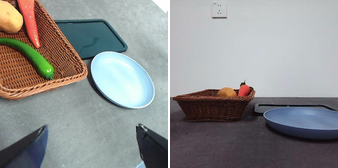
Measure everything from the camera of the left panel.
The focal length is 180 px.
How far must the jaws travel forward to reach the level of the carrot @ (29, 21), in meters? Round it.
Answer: 0.36 m
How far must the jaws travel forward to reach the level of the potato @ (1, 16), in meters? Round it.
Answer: 0.31 m
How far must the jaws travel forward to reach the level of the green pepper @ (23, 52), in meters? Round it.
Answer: 0.30 m
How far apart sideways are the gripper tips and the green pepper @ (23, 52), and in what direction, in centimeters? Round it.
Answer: left 15 cm
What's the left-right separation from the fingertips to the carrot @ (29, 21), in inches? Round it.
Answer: left 6 in
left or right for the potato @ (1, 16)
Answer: left
